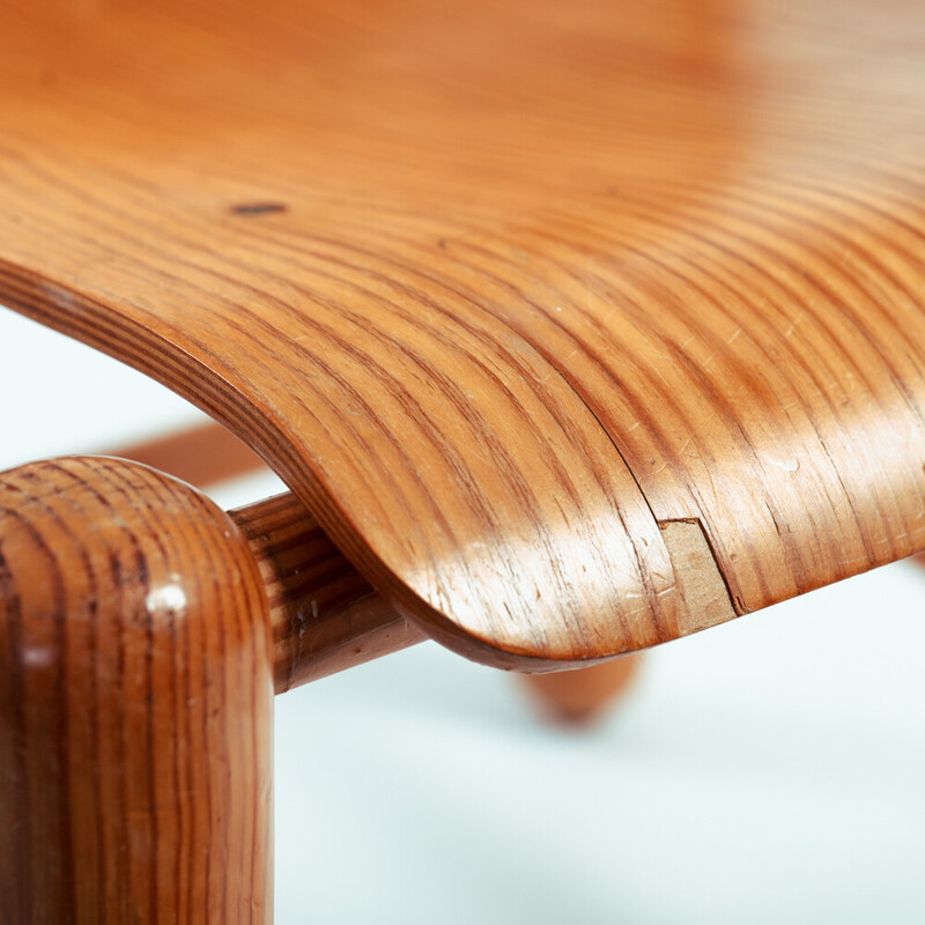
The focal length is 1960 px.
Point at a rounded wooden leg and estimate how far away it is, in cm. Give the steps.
Position in the image: (582, 689)
Endpoints: (537, 701), (635, 675)
Apparent size = √((635 − 537)² + (701 − 675)²) = 101 px
Physical size ≈ 3.8 cm
Depth = focal length × physical size ÷ apparent size = 1960 × 3.8 ÷ 101 = 73.7 cm
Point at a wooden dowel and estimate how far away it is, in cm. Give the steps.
Position in the image: (316, 597)
Endpoints: (256, 504), (357, 664)
Apparent size = √((357 − 256)² + (664 − 504)²) = 189 px
Physical size ≈ 3.8 cm
Depth = focal length × physical size ÷ apparent size = 1960 × 3.8 ÷ 189 = 39.4 cm
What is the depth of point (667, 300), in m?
0.425
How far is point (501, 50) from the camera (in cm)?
67.7
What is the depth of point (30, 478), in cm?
37.2
